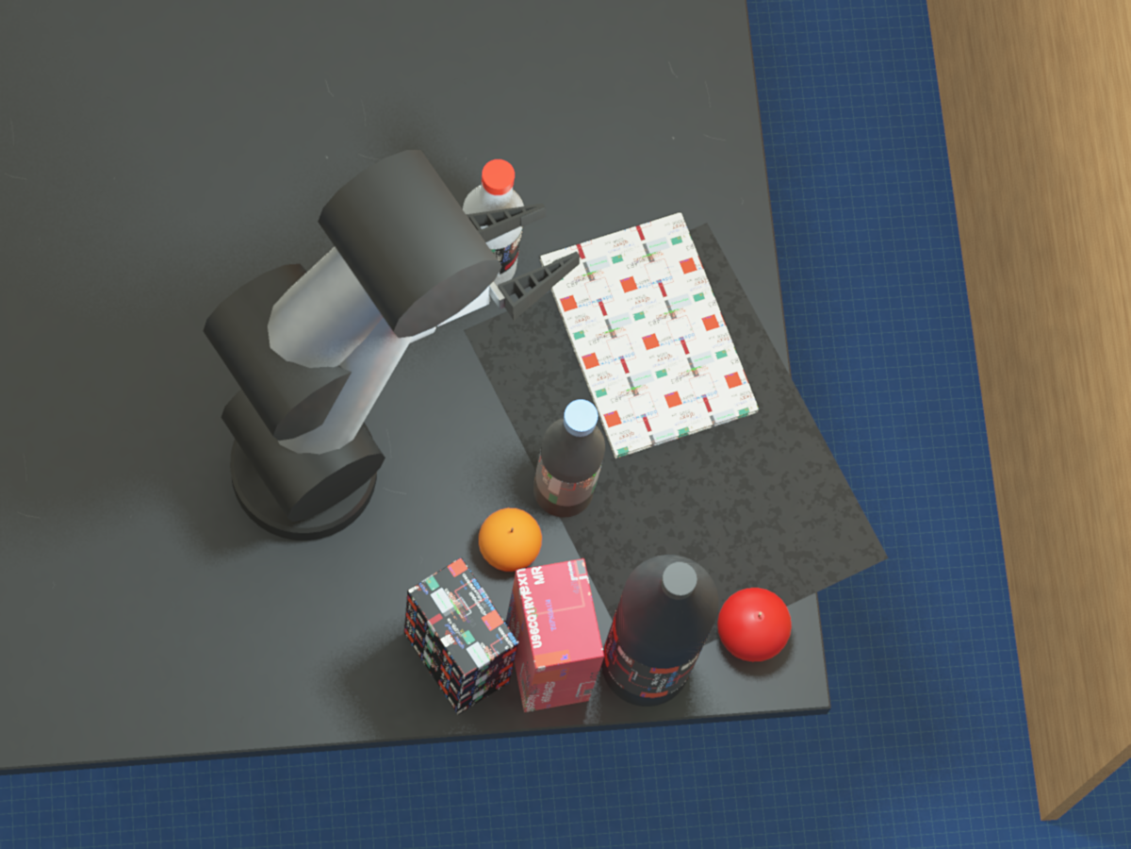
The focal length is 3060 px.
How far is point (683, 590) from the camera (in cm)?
268.7
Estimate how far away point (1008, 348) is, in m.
3.669
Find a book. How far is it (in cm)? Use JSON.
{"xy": [650, 336], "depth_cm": 308.0}
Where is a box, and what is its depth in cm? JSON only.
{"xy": [554, 635], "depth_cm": 280.0}
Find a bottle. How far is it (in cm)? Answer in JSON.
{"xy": [659, 629], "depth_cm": 273.6}
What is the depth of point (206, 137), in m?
3.124
